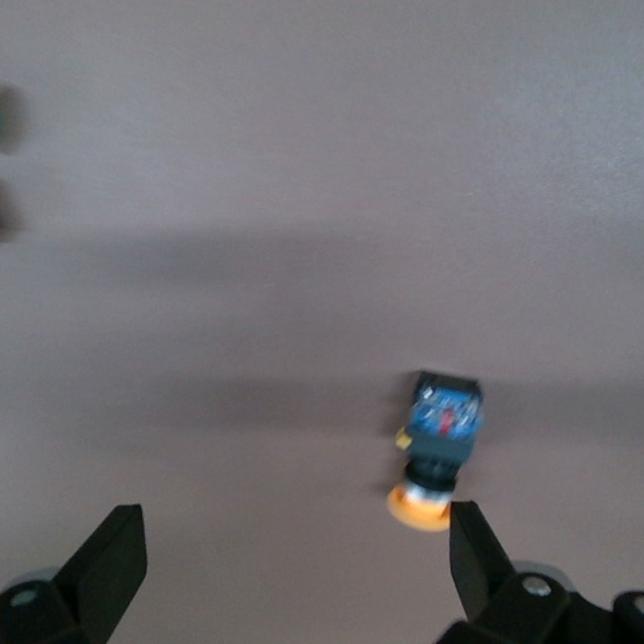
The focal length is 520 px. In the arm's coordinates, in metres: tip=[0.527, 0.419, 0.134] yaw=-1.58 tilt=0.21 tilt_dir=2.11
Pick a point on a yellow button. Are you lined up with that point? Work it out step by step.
Yellow button: at (435, 448)
Where the gripper would land: (355, 374)
Gap right in the image ~ 0.045 m
Gap up in the image ~ -0.030 m
Image right, in the arm's axes = (cos(yaw), sin(yaw)) = (cos(-1.58), sin(-1.58)) = (-0.009, -1.000)
Image up, in the arm's axes = (-sin(yaw), cos(yaw)) = (1.000, -0.009)
Move = gap right * image right + gap up * image up = 0.045 * (-0.009, -1.000) + (-0.030) * (1.000, -0.009) = (-0.030, -0.045) m
New position = tip + move = (0.527, 0.419) + (-0.030, -0.045) = (0.497, 0.374) m
Length of the move = sqrt((-0.030)**2 + (-0.045)**2) = 0.054 m
Lined up (within 0.02 m)? 0.054 >= 0.02, so no
